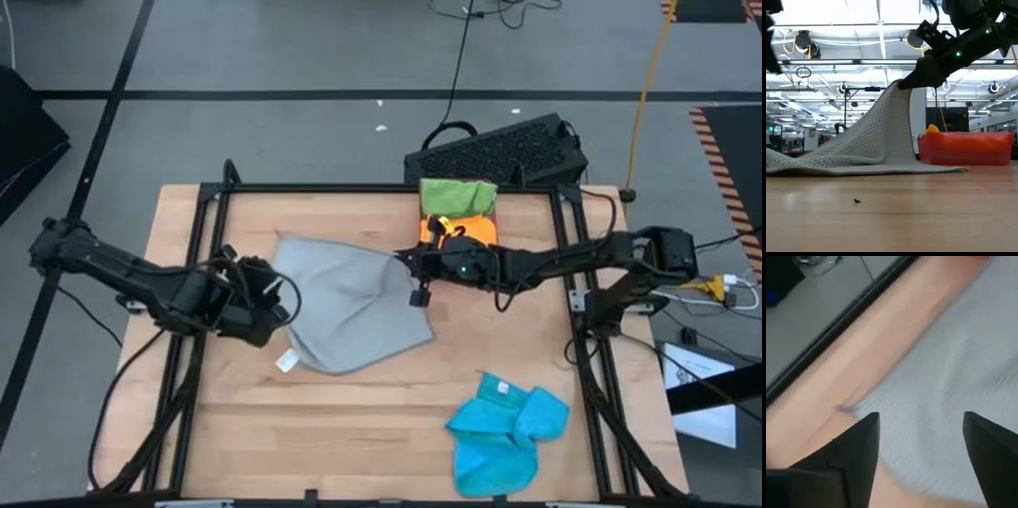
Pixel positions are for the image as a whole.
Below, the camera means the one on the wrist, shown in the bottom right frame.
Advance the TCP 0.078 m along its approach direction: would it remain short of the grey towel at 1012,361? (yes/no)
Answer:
Yes
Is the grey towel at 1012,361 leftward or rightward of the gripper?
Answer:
I'm going with right.
